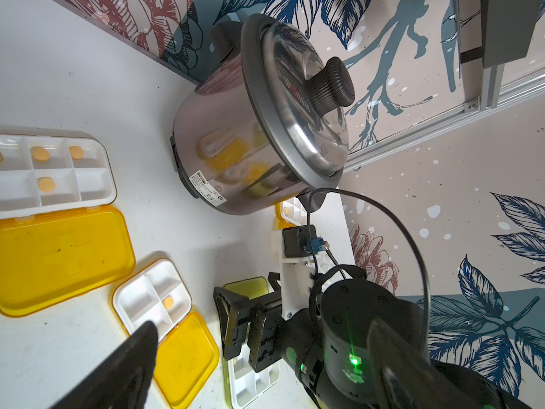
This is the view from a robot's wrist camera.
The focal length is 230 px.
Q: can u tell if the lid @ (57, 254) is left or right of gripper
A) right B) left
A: B
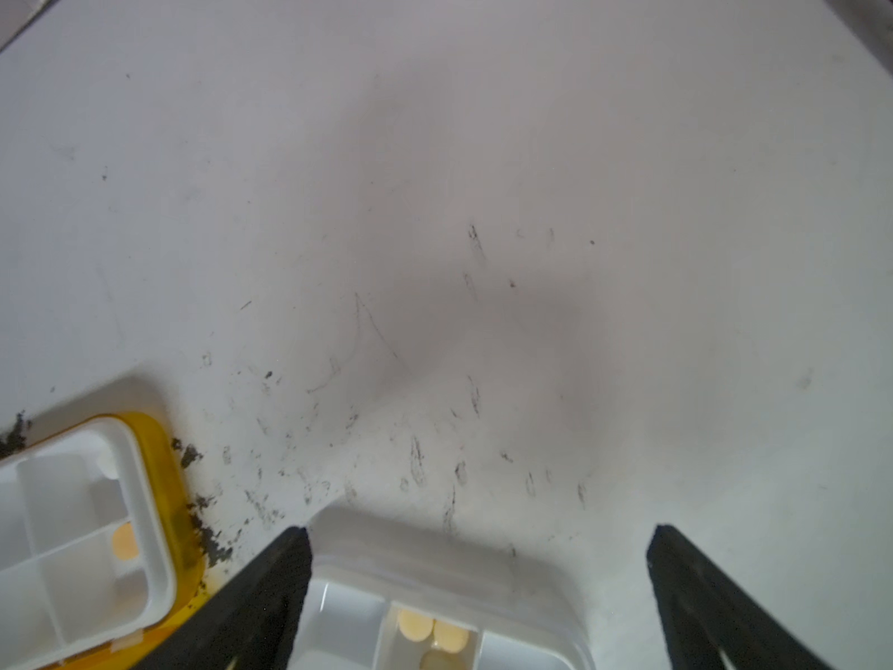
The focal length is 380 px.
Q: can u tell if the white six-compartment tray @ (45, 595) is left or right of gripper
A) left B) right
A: A
